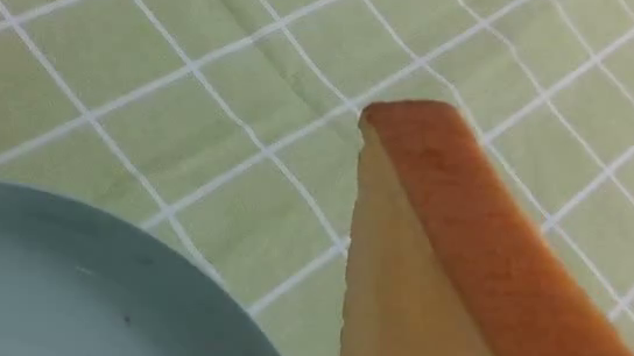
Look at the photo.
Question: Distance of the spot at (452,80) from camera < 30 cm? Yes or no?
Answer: no

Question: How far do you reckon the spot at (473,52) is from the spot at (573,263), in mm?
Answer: 97 mm

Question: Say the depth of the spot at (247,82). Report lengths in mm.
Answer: It's 373 mm away.

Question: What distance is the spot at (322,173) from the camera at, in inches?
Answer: 14.5 in.

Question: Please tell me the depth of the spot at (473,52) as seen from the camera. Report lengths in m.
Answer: About 0.449 m.

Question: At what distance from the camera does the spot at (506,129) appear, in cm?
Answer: Close to 43.5 cm.

